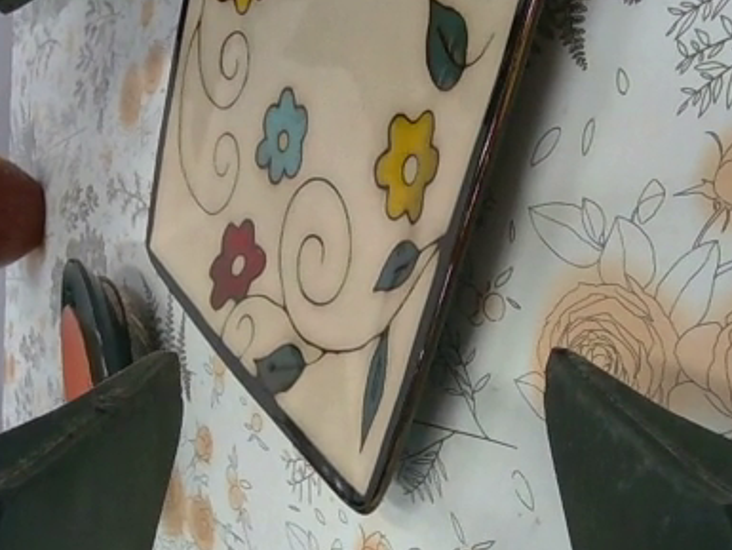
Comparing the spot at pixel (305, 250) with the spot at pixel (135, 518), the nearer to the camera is the spot at pixel (135, 518).
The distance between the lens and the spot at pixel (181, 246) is 34.8 centimeters.
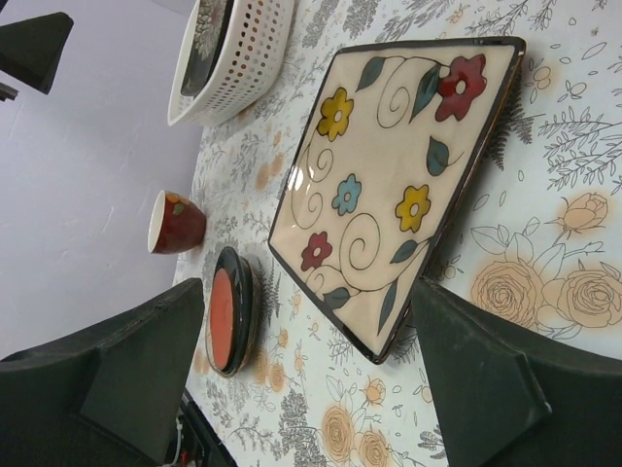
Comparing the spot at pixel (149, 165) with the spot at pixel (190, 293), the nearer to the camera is the spot at pixel (190, 293).
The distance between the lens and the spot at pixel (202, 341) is 58.8 centimeters.
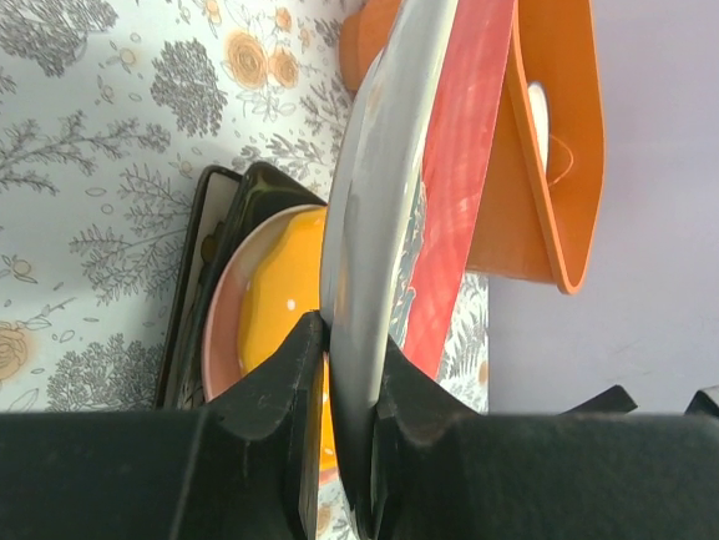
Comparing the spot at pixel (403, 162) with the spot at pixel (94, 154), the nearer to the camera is the spot at pixel (403, 162).
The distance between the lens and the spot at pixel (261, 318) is 30.5 centimeters.
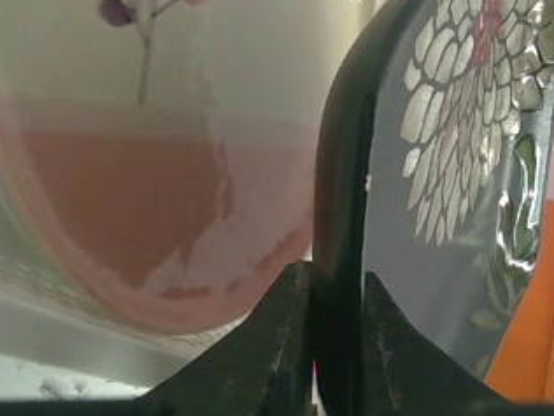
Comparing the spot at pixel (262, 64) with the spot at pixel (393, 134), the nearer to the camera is the spot at pixel (393, 134).
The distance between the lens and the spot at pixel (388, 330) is 10.3 centimeters.
